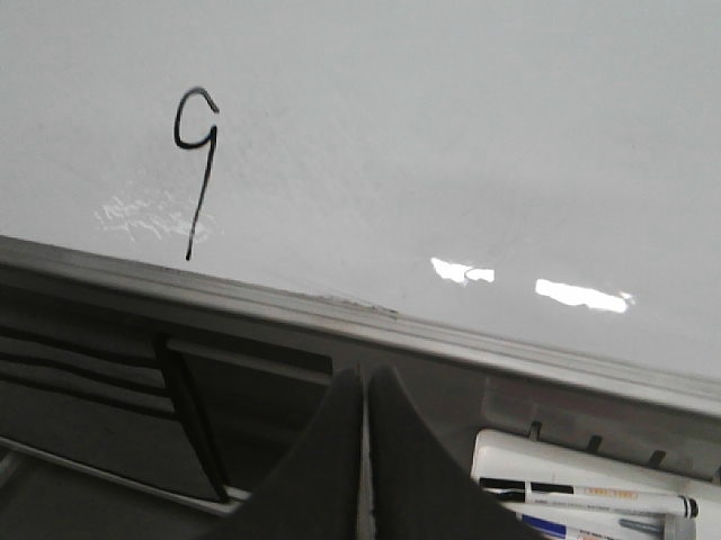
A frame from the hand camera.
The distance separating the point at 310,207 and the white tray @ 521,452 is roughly 23.8 cm.
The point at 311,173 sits 32.0 cm from the camera.
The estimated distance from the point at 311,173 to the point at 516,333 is 14.5 cm.
